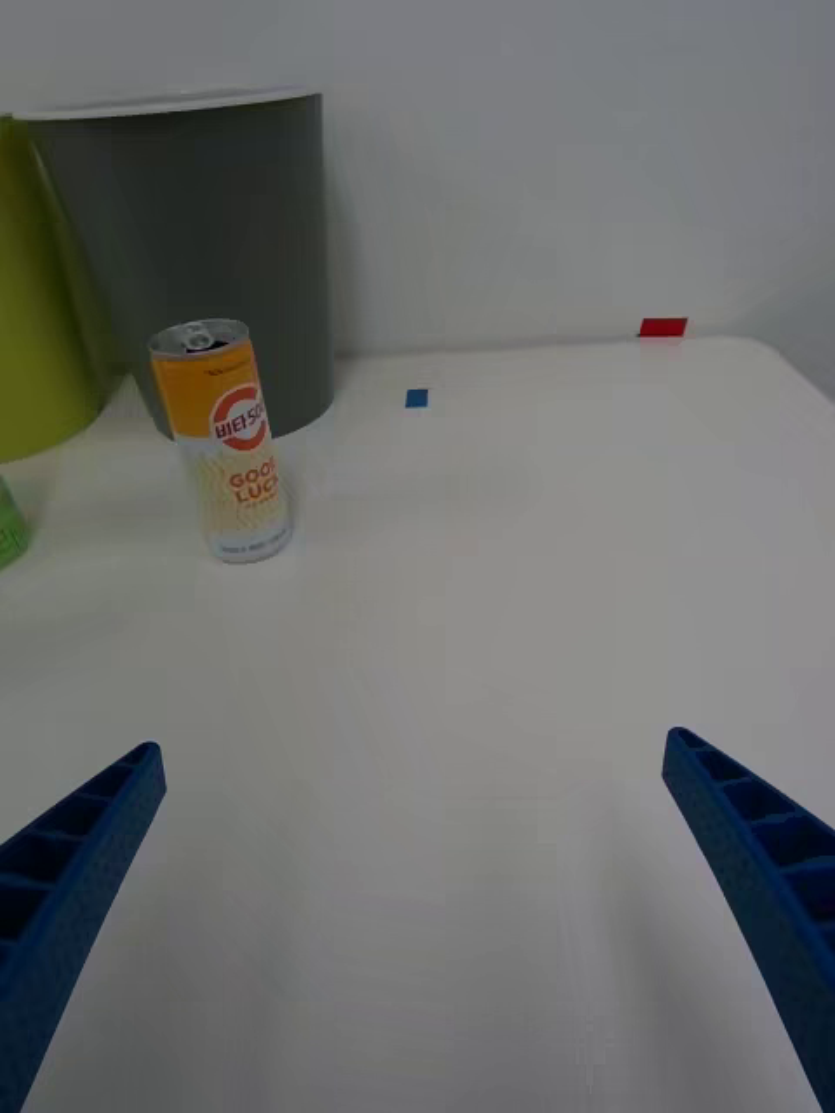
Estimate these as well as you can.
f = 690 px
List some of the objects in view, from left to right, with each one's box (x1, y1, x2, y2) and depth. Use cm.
1. dark gray bin: [19, 90, 334, 435]; 42.5 cm
2. orange and white can: [150, 318, 292, 563]; 34.2 cm
3. blue tape square: [405, 388, 430, 409]; 59.0 cm
4. red tape piece: [638, 318, 689, 337]; 66.5 cm

